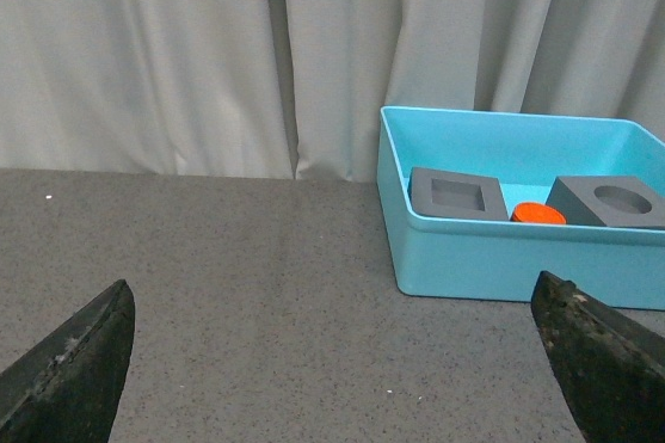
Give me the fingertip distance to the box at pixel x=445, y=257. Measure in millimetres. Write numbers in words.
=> three hundred fifty-eight millimetres
